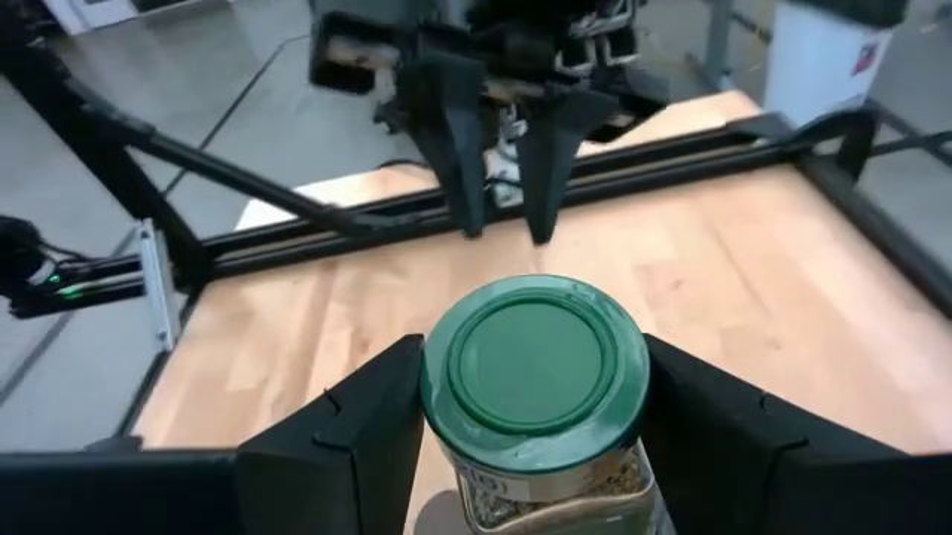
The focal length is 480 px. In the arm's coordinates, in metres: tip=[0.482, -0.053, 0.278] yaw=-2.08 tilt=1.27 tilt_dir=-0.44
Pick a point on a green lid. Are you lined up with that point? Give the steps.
Green lid: at (533, 384)
Spot straight below the gripper: (524, 353)
Gap right in the picture ~ 0.002 m
Gap up in the picture ~ -0.016 m
Picture right, in the arm's axes = (cos(yaw), sin(yaw)) = (cos(-2.08), sin(-2.08)) = (-0.487, -0.873)
Picture up, in the arm's axes = (-sin(yaw), cos(yaw)) = (0.873, -0.487)
Move = gap right * picture right + gap up * picture up = 0.002 * (-0.487, -0.873) + (-0.016) * (0.873, -0.487) = (-0.015, 0.006) m
Goal = tip + move = (0.482, -0.053) + (-0.015, 0.006) = (0.467, -0.047) m
Length of the move = sqrt((-0.015)**2 + 0.006**2) = 0.016 m
Lined up (within 0.02 m)? 0.016 < 0.02, so yes
